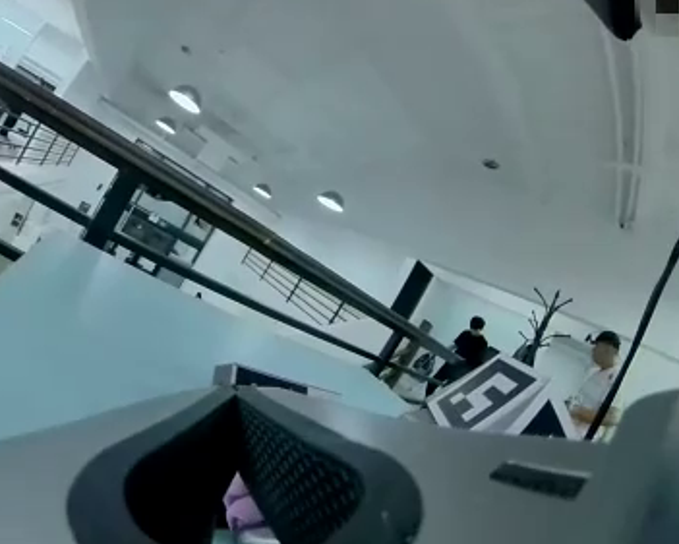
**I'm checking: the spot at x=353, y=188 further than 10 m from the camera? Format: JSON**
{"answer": false}

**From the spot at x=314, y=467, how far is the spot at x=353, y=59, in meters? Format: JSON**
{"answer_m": 3.582}

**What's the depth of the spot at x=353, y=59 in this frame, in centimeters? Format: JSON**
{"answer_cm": 278.3}

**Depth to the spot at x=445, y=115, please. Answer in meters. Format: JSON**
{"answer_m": 3.070}

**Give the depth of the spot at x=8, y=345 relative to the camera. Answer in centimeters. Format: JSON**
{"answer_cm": 15.2}

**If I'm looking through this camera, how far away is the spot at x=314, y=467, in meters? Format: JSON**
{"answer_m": 0.070}

